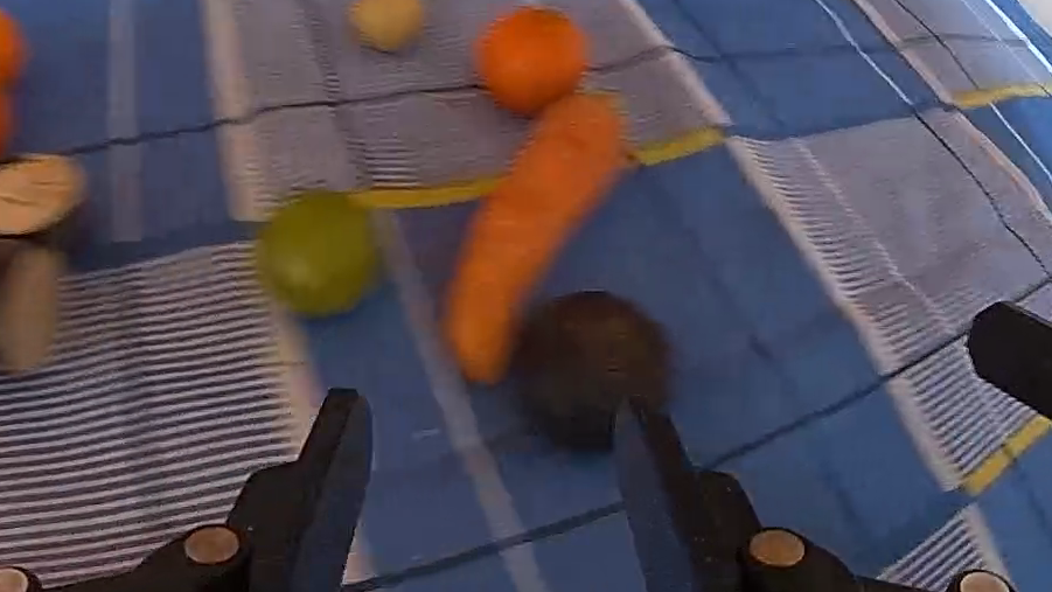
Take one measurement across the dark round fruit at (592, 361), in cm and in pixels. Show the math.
Real size ≈ 4.1 cm
Endpoints: (522, 413), (651, 318)
Size in the image = √((651 - 522)² + (413 - 318)²) = 160 px
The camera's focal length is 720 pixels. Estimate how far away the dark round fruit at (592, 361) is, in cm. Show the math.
Distance from the camera = focal length · real size / size in the image = 720 · 4.1 / 160 = 18.4 cm
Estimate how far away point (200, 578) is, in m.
0.067
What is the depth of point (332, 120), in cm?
23.9
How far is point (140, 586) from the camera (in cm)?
6.5
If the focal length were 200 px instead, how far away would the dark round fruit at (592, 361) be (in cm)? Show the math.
Distance from the camera = focal length · real size / size in the image = 200 · 4.1 / 160 = 5.1 cm
